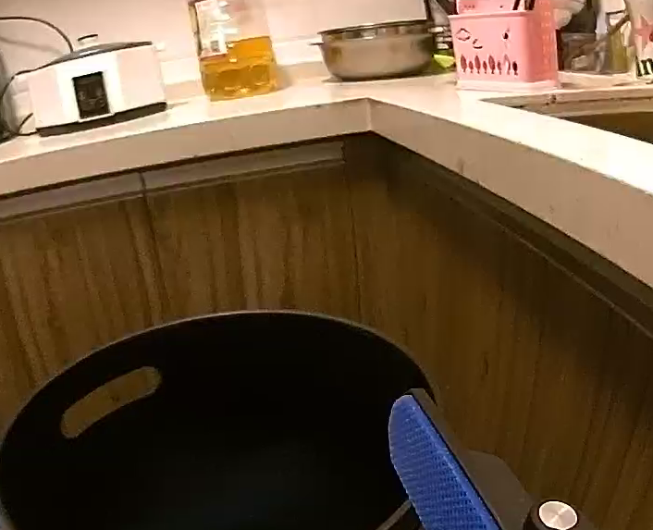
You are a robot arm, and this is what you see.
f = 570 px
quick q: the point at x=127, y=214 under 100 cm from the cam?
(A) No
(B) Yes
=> B
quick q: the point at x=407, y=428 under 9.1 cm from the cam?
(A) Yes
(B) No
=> B
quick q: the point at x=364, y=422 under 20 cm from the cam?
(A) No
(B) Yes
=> A
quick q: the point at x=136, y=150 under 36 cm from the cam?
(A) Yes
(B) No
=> B
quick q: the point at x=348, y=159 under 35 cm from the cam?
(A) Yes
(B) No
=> B
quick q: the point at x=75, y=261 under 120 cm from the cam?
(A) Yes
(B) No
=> A
